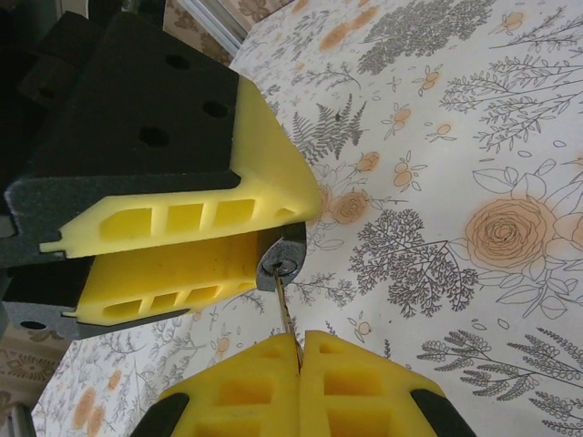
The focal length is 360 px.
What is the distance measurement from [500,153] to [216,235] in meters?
0.182

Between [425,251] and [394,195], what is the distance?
5.0 cm

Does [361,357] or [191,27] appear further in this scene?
[191,27]

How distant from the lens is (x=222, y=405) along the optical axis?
0.065 m

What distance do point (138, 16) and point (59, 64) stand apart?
0.082ft

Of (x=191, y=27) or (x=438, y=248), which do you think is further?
(x=191, y=27)

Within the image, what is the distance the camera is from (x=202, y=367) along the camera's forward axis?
281 millimetres

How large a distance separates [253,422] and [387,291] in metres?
0.159

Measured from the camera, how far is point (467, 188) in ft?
0.670

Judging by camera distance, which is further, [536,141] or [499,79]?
[499,79]

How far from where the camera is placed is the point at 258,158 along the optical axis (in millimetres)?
79

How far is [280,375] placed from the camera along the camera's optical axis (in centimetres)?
7.0

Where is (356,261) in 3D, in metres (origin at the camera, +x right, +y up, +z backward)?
(0.041, -0.028, -0.232)

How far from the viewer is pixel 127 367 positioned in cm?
35.8

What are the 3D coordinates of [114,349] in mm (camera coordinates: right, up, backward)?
(-202, -147, -396)

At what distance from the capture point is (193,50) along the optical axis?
9.0 cm

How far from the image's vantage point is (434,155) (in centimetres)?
23.2

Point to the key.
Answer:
(284, 309)
